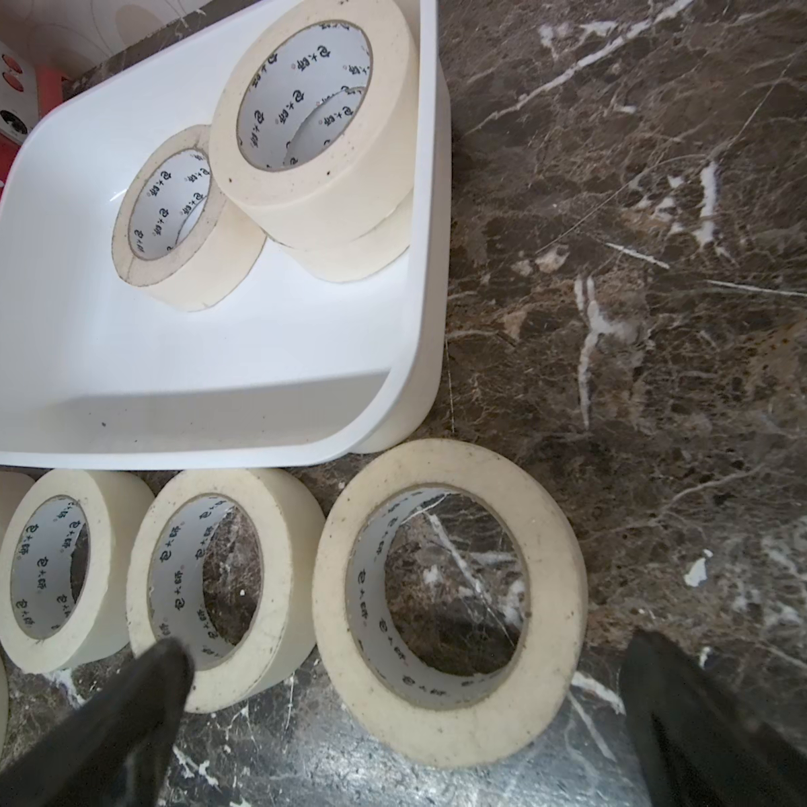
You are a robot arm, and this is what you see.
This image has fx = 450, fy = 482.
Question: Nudging the art tape roll at [46, 620] sideways with fingers on its right side in the camera's view: away from the gripper or toward the gripper?
(A) toward the gripper
(B) away from the gripper
Answer: B

Question: Sweeping sideways from the photo's centre, which direction gets you to the edge without ever passing the art tape roll at [46, 620], right or left?
(A) right
(B) left
Answer: A

